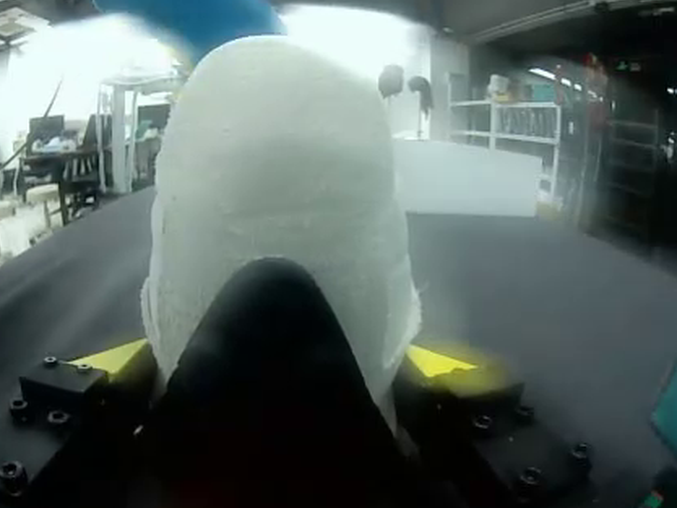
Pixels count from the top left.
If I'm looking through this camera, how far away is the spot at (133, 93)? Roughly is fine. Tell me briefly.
Estimated at 1.6m.

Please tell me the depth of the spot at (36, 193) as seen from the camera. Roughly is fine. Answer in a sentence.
The spot at (36, 193) sits about 1.9m away.

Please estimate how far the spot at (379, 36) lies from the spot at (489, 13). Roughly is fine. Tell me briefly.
Close to 1.7m.

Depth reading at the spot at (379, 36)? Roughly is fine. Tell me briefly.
Maybe 4.3m.

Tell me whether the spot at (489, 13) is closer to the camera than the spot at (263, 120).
No

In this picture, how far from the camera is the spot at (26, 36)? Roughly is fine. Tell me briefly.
Looks like 2.6m.

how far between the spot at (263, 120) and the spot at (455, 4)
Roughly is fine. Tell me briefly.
approx 5.5m

